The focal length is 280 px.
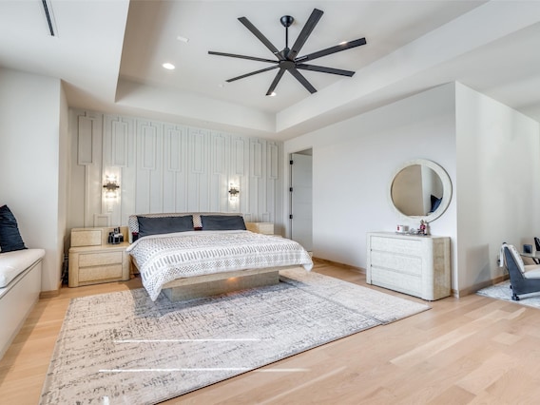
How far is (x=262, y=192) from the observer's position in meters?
6.53

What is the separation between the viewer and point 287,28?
3026mm

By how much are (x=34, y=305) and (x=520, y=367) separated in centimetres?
463

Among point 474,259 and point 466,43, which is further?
point 474,259

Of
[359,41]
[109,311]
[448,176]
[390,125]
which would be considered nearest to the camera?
[359,41]

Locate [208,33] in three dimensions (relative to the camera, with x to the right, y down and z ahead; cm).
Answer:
(-70, -193, 321)

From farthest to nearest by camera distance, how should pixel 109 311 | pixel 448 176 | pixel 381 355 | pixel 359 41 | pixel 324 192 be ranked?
pixel 324 192
pixel 448 176
pixel 109 311
pixel 359 41
pixel 381 355

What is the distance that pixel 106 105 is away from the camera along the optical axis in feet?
14.8

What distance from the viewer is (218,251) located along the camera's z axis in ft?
11.0

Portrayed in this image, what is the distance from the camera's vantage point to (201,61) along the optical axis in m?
3.85

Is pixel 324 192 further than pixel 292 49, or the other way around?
pixel 324 192

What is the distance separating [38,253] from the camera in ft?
10.7

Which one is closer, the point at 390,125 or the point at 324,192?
the point at 390,125

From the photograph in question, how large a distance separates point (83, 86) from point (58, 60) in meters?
0.67

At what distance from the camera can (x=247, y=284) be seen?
153 inches

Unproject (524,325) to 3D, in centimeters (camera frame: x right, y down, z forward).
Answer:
(251, 121, 272)

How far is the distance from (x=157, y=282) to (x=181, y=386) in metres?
1.31

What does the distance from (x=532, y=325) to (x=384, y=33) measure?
3416 millimetres

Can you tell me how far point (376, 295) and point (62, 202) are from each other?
14.4 ft

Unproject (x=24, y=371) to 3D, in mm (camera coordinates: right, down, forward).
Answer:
(-1715, 1180, 1980)

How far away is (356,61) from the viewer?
3789mm

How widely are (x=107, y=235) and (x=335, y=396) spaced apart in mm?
4366

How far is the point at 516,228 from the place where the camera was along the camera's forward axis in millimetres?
4662
